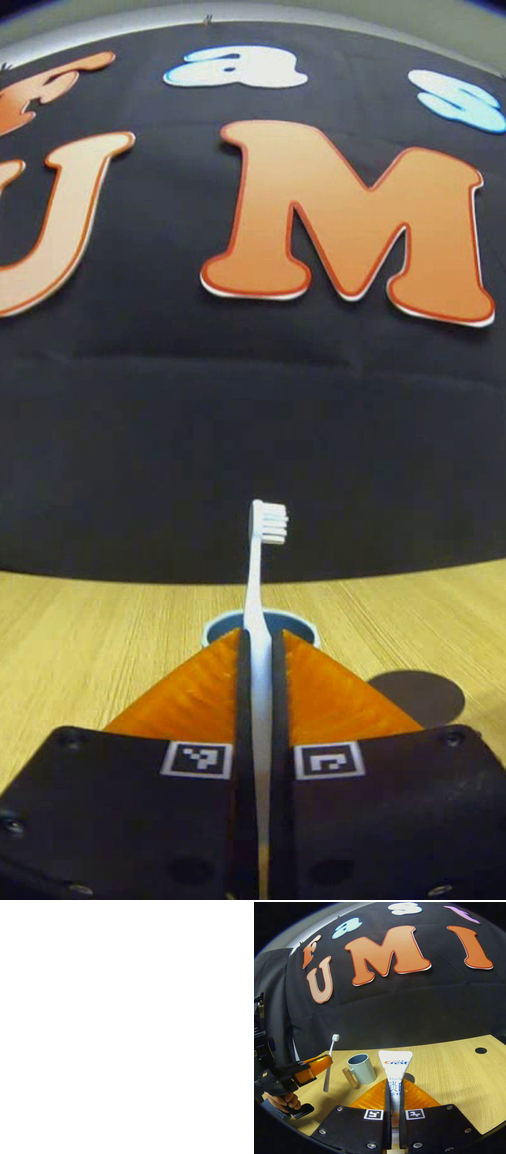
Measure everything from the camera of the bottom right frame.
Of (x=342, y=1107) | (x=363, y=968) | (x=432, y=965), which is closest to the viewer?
(x=342, y=1107)

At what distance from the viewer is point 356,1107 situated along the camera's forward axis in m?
0.067

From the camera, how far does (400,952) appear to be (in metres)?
0.357

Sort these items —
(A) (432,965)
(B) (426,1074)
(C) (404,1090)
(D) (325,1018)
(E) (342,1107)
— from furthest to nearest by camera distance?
(D) (325,1018), (A) (432,965), (B) (426,1074), (C) (404,1090), (E) (342,1107)

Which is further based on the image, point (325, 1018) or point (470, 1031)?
point (325, 1018)

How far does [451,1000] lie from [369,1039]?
452mm

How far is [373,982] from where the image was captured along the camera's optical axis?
1.520 ft

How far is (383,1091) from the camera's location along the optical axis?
0.104m

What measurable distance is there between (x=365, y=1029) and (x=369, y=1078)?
0.317 meters

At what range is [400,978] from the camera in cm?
41.1

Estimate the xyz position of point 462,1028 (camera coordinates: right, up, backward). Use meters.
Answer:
(0.348, 0.000, -0.381)

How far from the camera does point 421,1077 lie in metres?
0.281

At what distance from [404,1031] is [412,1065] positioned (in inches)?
7.59

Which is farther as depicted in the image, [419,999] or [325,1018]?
[325,1018]

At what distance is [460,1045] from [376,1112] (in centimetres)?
44.3

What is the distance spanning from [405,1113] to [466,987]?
479 mm

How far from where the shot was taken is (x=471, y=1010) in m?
0.339

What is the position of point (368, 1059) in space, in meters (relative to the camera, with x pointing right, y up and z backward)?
(-0.037, -0.105, -0.316)

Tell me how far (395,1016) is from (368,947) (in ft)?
1.321

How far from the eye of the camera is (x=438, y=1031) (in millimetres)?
433

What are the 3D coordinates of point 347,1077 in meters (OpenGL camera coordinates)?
(-0.094, -0.153, -0.278)

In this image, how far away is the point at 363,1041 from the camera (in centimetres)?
62.2
